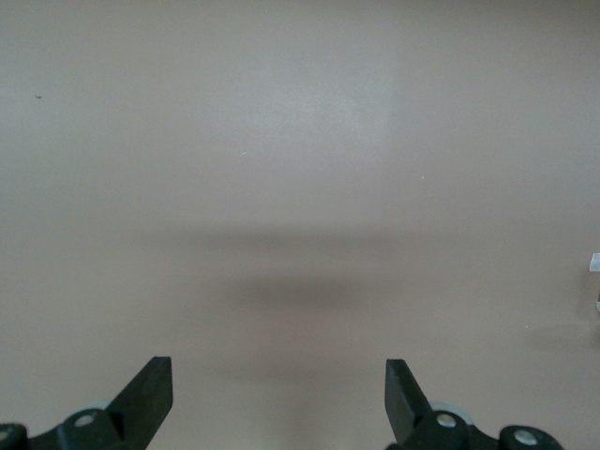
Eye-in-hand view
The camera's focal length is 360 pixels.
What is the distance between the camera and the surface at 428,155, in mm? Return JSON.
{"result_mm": 547}
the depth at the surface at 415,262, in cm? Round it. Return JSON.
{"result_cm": 58}
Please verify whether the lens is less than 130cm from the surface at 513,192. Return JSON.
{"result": true}
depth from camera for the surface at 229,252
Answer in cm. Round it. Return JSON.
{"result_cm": 58}
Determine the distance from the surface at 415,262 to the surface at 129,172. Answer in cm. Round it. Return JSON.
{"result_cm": 47}
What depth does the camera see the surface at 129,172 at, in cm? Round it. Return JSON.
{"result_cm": 55}
